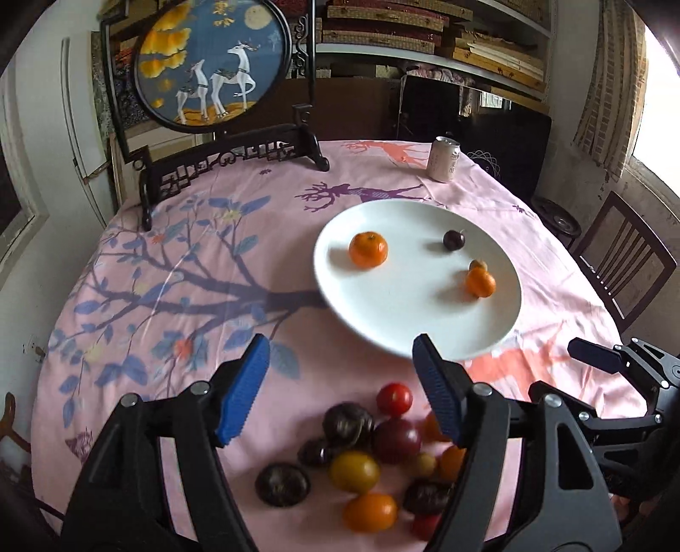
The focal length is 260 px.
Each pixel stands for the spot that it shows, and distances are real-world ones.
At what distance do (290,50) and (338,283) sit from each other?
462mm

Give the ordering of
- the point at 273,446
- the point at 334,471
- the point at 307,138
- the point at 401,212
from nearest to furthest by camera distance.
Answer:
the point at 334,471
the point at 273,446
the point at 401,212
the point at 307,138

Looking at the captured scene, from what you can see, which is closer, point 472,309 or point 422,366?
point 422,366

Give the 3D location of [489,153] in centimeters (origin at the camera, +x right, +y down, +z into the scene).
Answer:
(80.4, -61.8, 113.5)

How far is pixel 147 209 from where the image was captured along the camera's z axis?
377mm

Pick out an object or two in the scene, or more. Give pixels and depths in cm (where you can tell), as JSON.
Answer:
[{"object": "white plate", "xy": [426, 327]}, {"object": "drink can", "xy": [443, 159], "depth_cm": 47.3}, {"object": "dark stand", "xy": [212, 63], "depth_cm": 31.2}, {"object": "dark plum", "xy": [454, 239], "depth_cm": 32.8}]

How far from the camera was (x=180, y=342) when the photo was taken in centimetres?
23.5

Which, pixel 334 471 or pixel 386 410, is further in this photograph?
pixel 386 410

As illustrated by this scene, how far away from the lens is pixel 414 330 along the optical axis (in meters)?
0.255

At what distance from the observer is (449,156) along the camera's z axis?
464 mm

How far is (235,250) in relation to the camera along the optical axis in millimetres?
334

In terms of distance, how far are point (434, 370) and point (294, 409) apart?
157mm

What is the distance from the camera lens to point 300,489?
0.137 m

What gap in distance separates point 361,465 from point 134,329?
0.943ft

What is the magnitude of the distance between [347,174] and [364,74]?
89.3cm

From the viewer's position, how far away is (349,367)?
231mm

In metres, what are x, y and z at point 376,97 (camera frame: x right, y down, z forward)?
(0.168, -0.780, 0.997)

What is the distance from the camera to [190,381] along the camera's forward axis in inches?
8.11
